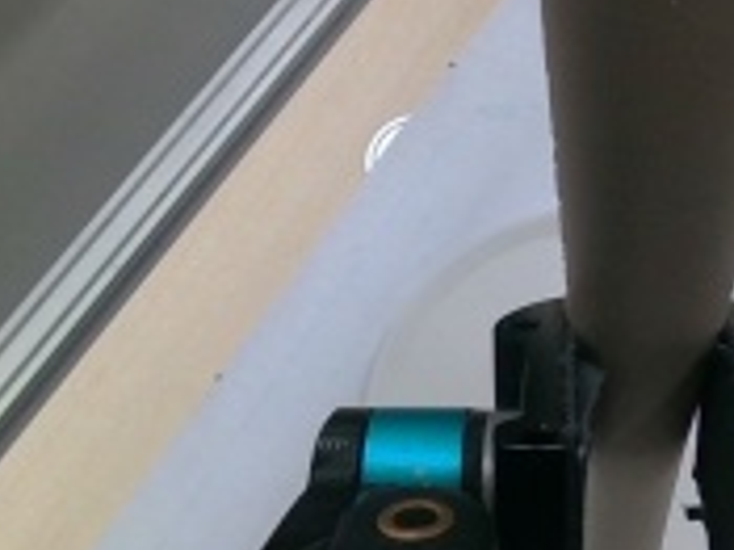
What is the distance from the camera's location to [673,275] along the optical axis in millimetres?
82

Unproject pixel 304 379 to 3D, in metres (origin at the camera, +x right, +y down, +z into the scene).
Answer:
(-0.027, 0.049, 0.434)

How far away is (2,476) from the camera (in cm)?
46.5

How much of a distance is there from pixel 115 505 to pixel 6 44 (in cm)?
112.6

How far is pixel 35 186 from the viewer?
4.277 feet

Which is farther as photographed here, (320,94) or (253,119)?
(253,119)

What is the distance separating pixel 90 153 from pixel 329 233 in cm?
91.9

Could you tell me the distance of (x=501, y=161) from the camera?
0.461m

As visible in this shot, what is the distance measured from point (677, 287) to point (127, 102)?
4.304 feet

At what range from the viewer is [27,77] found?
4.525 ft

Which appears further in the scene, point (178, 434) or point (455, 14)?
point (455, 14)

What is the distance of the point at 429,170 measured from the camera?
467 millimetres

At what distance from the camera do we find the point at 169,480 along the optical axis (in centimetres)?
42.8

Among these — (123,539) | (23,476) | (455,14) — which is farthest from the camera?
(455,14)

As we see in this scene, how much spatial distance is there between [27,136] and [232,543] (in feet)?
3.435

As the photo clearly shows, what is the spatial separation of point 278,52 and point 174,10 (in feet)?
0.566

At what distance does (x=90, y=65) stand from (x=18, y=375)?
44.5cm

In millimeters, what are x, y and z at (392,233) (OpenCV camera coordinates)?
(14, -20, 457)

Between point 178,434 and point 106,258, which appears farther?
point 106,258

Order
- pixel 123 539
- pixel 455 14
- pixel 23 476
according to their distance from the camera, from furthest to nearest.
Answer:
pixel 455 14, pixel 23 476, pixel 123 539

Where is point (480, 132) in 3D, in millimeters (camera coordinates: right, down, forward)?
(59, -73, 471)

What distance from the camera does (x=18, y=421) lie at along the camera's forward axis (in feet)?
3.821

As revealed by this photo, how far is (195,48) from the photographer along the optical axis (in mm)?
1346
